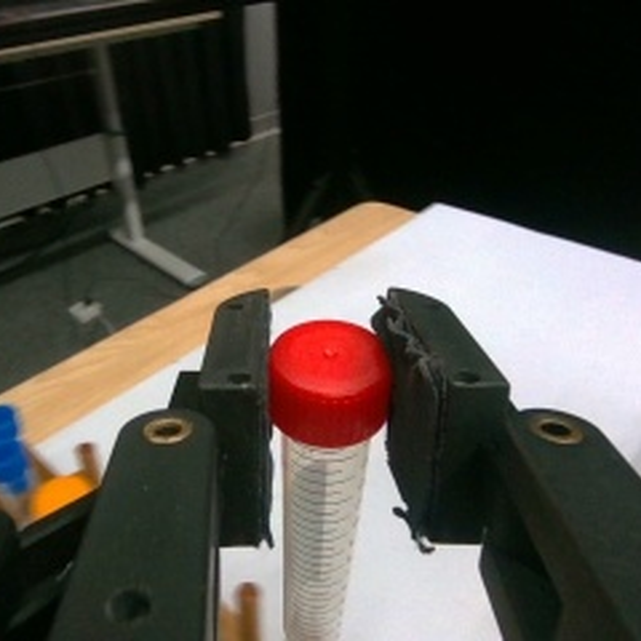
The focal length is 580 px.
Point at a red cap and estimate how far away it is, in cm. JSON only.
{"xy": [329, 367], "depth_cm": 8.6}
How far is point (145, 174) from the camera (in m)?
2.419
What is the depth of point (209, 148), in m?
2.605
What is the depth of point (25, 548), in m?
0.063
